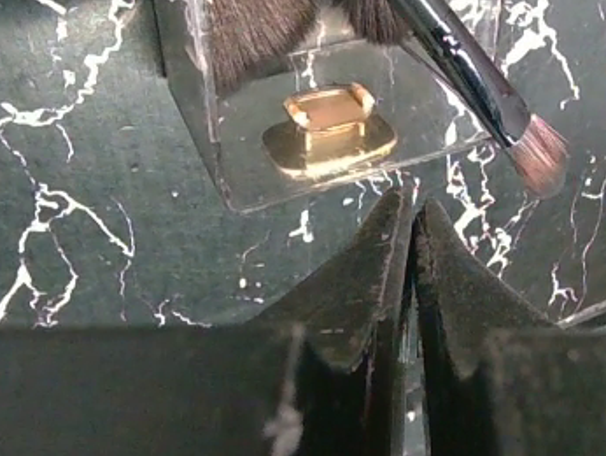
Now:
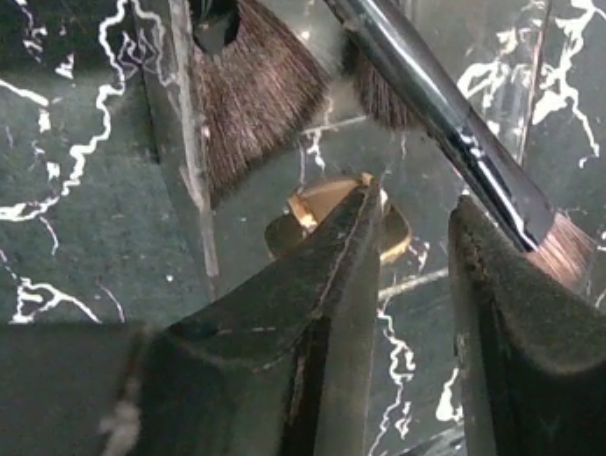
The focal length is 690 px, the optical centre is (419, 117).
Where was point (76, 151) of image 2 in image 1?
[90, 61]
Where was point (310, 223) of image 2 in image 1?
[305, 124]
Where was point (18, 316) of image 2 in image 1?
[35, 222]
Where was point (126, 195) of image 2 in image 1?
[135, 107]
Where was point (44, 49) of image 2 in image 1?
out of view
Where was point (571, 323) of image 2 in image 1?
on the gripper
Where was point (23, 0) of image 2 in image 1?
out of view
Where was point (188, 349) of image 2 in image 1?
on the gripper
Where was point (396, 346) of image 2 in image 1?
hidden
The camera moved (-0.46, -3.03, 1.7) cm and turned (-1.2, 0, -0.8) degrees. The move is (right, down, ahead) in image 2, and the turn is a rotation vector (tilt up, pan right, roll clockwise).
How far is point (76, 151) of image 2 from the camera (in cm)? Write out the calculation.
Same point in image 1: (90, 61)
Lens distortion: small
Without the rotation = (90, 61) rotated by (1.2, 0, 0.8) degrees = (90, 42)
Parallax in y = 42 − 151 = -109 px
Pixels from centre = 42 − 117 = -75 px
Depth = (focal length × move down − pixels from centre × move ahead) / parallax = (690 × (-3.03) − (-75) × 1.7) / (-109) = (-2090.7 − (-127.5)) / (-109) = -1963.2 / (-109) = 18.0 cm
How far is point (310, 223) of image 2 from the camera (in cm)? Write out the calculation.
Same point in image 1: (305, 124)
Lens distortion: small
Without the rotation = (305, 124) rotated by (1.2, 0, 0.8) degrees = (305, 108)
Parallax in y = 108 − 223 = -115 px
Pixels from centre = 108 − 117 = -9 px
Depth = (focal length × move down − pixels from centre × move ahead) / parallax = (690 × (-3.03) − (-9) × 1.7) / (-115) = (-2090.7 − (-15.3)) / (-115) = -2075.4 / (-115) = 18.0 cm
